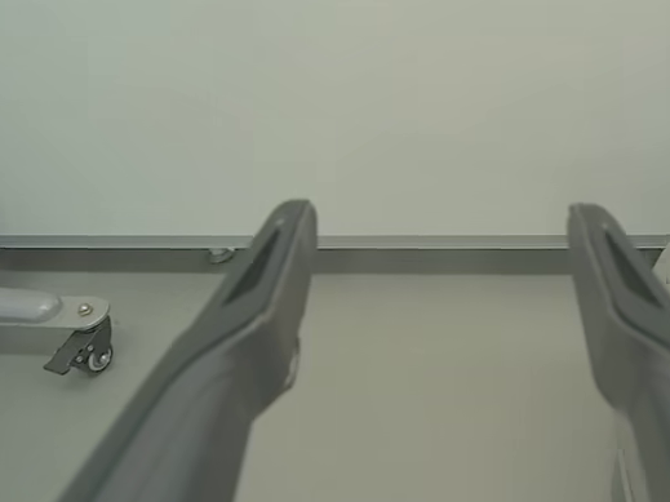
Next, the distance between the surface at [208, 329] and the surface at [296, 238]. Round it.
Answer: 0.02 m.
Estimate depth: the surface at [296, 238]. Round it.
Answer: 0.10 m.
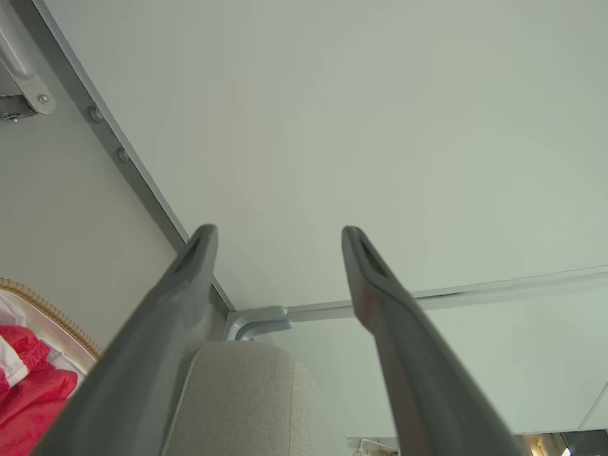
Next, the distance between the surface at [582, 59] and the surface at [107, 130]. Round it.
Answer: 0.89 m.
Estimate depth: the surface at [593, 18]. Round it.
Answer: 0.45 m.
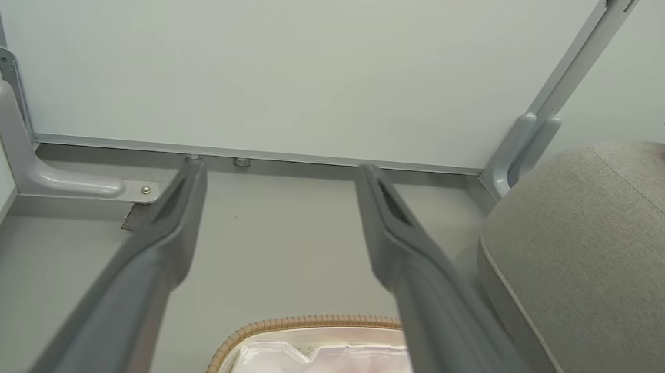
Next, the distance between the surface at [483, 270] and the surface at [277, 217]. Round it.
Answer: 0.36 m.
Estimate depth: the surface at [26, 222]. Round it.
Answer: 0.54 m.
